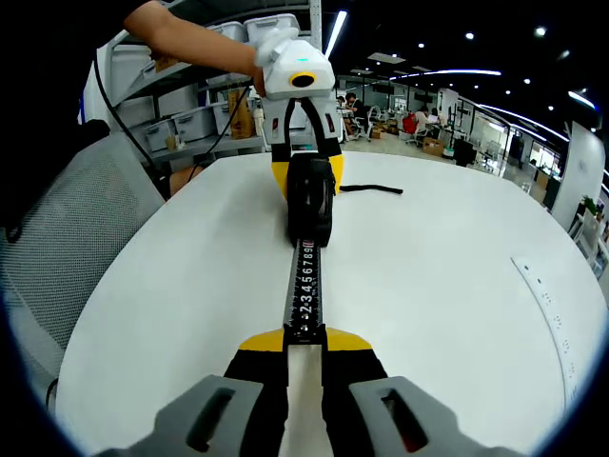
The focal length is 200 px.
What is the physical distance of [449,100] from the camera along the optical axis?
3.687 m

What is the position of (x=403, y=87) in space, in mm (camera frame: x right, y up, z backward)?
(2874, 4450, -4333)

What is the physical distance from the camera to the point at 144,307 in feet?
0.449

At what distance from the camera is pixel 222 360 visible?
11.2 cm

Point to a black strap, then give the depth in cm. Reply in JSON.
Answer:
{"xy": [353, 188], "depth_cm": 30.8}

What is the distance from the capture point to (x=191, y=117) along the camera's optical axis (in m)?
1.045

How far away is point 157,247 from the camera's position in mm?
209

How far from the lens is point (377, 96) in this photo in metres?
4.679

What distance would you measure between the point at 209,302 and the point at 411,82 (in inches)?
273.77

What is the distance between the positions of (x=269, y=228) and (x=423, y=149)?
4.555 metres

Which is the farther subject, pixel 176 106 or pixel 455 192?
pixel 176 106

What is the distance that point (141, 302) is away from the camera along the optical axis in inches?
5.56

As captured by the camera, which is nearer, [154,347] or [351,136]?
[154,347]

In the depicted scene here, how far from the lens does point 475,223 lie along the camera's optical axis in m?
0.240

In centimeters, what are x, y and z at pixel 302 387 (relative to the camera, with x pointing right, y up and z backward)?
(-0.4, -9.6, -10.0)

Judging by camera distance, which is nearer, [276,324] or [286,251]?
[276,324]

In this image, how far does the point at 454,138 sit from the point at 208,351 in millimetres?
5115

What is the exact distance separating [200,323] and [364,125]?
4.597 metres
